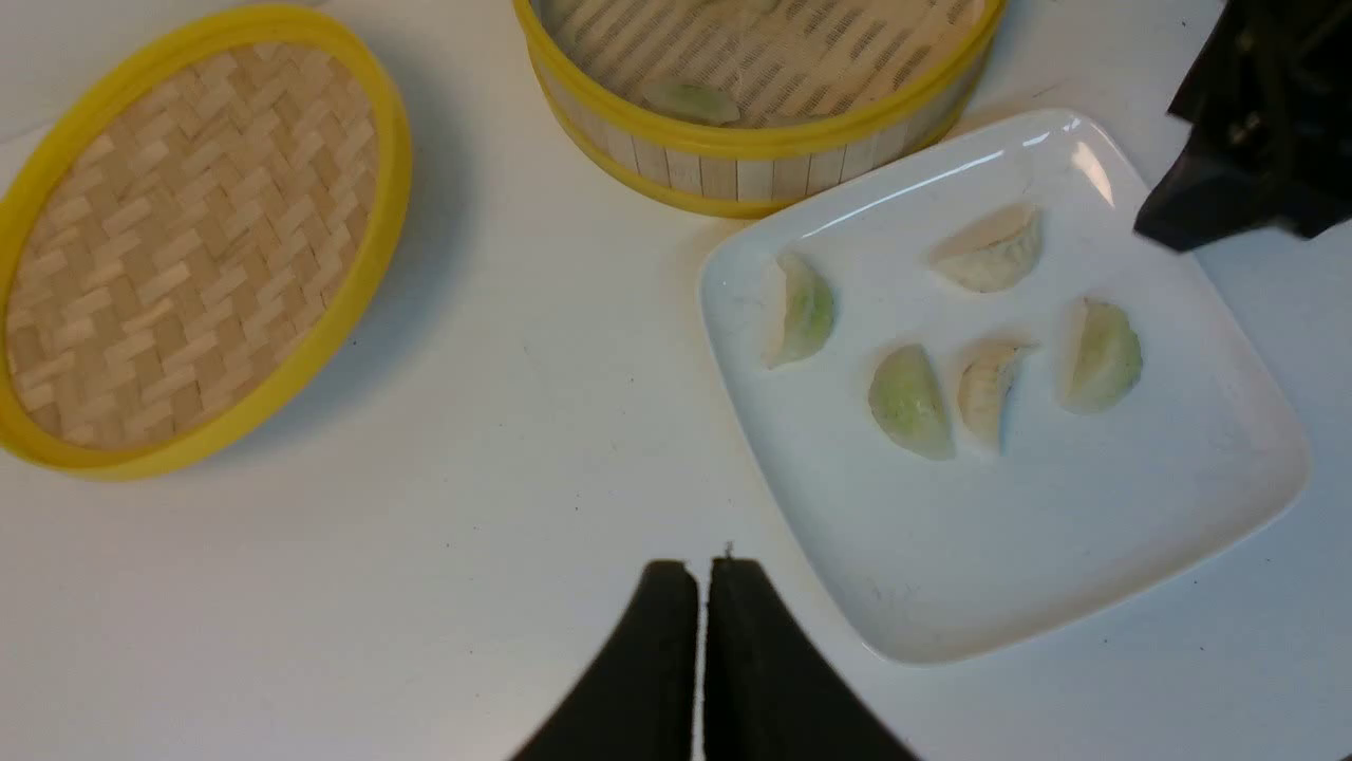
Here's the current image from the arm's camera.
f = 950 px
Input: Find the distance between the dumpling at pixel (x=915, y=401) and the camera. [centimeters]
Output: Roughly 45.3 cm.
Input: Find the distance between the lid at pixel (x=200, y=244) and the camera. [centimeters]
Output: Roughly 50.5 cm.
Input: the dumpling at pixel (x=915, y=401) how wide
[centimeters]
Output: Close to 3.5 cm.
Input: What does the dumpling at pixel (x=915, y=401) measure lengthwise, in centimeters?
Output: I'd guess 5.2 cm.
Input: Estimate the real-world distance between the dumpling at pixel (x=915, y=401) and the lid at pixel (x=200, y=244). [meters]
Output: 0.377 m
